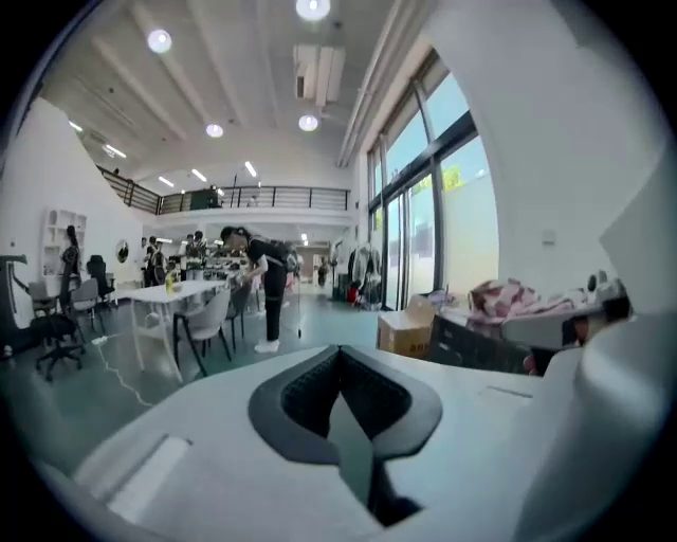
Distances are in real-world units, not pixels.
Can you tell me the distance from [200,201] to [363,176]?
19.306 ft

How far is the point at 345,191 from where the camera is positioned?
215.59 inches

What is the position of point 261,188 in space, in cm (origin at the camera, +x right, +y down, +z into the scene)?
(-269.5, -286.6, 509.3)

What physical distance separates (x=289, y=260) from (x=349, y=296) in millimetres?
2977

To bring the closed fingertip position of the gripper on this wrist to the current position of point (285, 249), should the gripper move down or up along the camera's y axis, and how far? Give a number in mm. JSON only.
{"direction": "up", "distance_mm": 269}

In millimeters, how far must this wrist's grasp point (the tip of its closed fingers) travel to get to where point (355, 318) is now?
3138

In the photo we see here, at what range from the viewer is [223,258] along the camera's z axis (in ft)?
16.42

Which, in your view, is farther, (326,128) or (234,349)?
(326,128)

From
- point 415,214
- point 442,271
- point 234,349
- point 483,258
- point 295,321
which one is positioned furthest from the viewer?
point 295,321

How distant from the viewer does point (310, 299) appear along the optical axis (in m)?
4.73

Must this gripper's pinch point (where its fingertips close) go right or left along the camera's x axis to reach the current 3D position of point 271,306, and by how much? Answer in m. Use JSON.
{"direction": "left", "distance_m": 0.733}

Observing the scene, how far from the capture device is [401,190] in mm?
2752

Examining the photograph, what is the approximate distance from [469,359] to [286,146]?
22.855ft

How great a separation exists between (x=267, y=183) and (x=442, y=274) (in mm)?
5922

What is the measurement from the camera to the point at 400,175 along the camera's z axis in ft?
8.52

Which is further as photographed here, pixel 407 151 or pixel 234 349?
pixel 407 151

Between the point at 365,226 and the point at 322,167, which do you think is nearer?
the point at 365,226

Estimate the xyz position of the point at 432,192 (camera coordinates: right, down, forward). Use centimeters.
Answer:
(137.6, -110.9, 198.8)

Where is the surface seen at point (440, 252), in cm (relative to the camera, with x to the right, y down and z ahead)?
(136.0, -21.3, 188.3)

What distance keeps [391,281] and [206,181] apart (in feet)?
23.42

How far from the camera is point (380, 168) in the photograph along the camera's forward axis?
12.435 ft

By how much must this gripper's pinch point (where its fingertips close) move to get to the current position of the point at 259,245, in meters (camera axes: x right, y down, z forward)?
(-0.822, -0.303, 1.471)

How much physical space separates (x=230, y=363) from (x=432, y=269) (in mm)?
2743

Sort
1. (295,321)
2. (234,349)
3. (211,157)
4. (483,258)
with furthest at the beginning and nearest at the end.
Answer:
(211,157)
(295,321)
(234,349)
(483,258)

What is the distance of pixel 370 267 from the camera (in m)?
3.54

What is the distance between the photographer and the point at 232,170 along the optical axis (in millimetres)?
4716

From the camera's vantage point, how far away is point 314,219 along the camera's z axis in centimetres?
529.5
